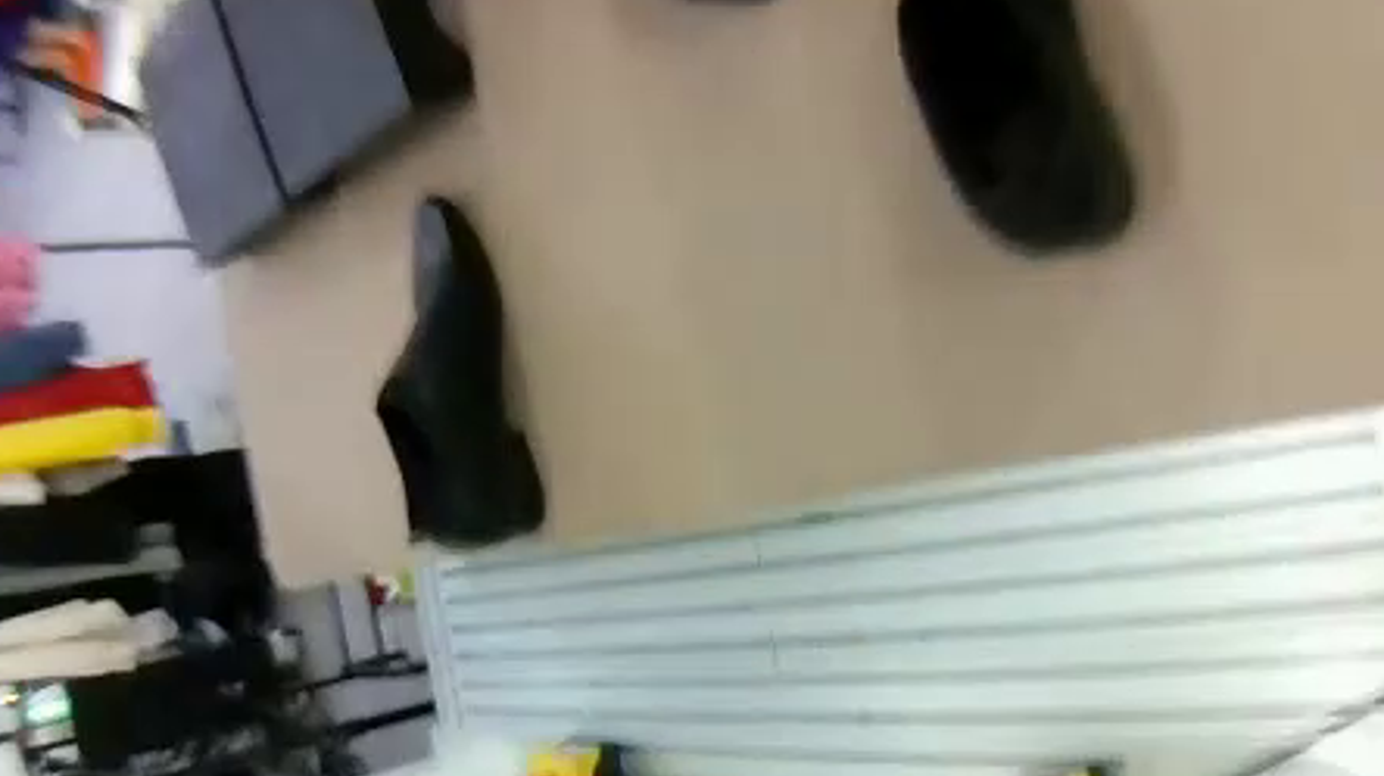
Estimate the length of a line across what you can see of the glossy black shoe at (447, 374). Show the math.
Real size ≈ 9.1 cm
Edge pixels: (385, 388), (504, 362)
Size in pixels = √((504 - 385)² + (388 - 362)²) = 122 px
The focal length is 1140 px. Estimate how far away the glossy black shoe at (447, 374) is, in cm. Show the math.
Distance = focal length · real size / size in pixels = 1140 · 9.1 / 122 = 85.0 cm
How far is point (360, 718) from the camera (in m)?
2.968
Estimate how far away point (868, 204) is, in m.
0.595
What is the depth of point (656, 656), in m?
0.979
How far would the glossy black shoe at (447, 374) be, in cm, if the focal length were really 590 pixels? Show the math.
Distance = focal length · real size / size in pixels = 590 · 9.1 / 122 = 44.0 cm
